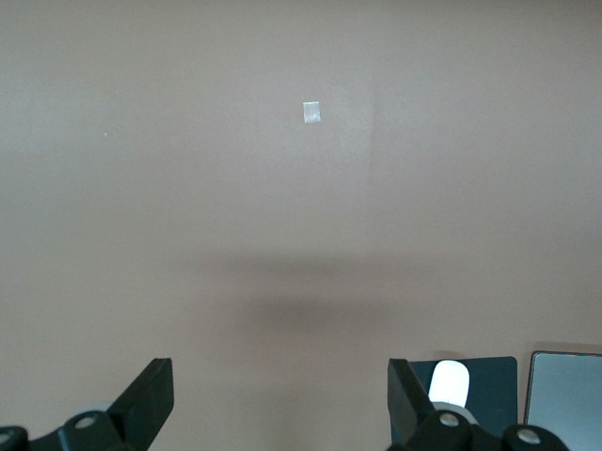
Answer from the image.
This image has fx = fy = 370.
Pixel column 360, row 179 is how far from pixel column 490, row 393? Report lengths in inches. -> Close to 15.9 inches.
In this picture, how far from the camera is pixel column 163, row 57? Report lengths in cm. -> Its depth is about 54.7 centimeters.
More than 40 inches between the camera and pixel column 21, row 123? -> No
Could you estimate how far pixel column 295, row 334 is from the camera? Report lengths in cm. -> The camera is 59.8 centimeters from pixel column 295, row 334.
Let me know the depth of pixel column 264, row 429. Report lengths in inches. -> Somewhere near 24.6 inches.
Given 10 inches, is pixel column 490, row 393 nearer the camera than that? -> No
